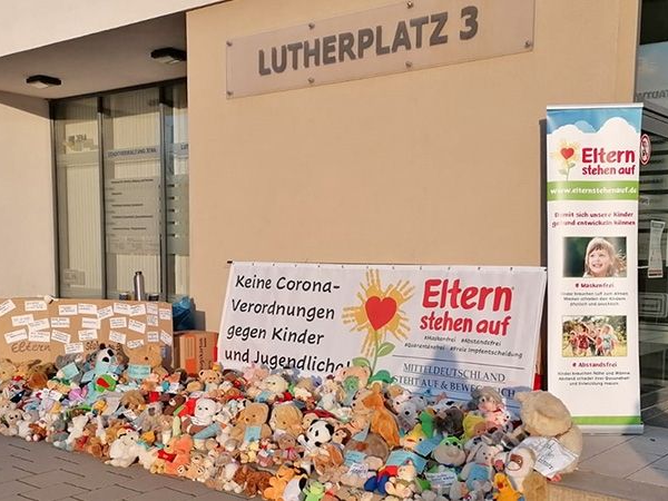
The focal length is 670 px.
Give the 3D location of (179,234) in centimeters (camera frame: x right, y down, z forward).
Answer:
(-223, -23, 965)

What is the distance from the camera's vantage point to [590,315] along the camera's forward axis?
470 cm

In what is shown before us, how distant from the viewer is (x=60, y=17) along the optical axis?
771 centimetres

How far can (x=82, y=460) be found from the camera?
5.03m

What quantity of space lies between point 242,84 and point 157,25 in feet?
4.16

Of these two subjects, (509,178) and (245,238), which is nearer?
(509,178)

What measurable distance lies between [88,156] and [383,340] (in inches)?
286

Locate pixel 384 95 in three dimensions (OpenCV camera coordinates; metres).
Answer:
(0.44, -1.34, 5.80)

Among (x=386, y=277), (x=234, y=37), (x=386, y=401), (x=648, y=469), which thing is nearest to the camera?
(x=648, y=469)

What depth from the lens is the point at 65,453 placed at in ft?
17.1

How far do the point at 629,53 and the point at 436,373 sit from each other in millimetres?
2686

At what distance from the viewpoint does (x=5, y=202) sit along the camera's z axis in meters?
10.3

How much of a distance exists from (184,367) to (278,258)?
1.39m

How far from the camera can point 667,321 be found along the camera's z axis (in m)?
5.97

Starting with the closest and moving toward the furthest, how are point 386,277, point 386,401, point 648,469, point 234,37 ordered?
point 648,469 → point 386,401 → point 386,277 → point 234,37

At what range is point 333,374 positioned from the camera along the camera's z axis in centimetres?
561

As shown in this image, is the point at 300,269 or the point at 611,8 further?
the point at 300,269

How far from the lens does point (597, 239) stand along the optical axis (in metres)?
4.68

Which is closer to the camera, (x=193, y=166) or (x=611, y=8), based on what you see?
(x=611, y=8)

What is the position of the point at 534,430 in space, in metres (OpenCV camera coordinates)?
(1.17, 1.05, 3.93)

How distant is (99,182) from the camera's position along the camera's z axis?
10.6 metres

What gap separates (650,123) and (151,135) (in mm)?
7089

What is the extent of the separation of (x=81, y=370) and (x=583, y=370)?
13.7 ft
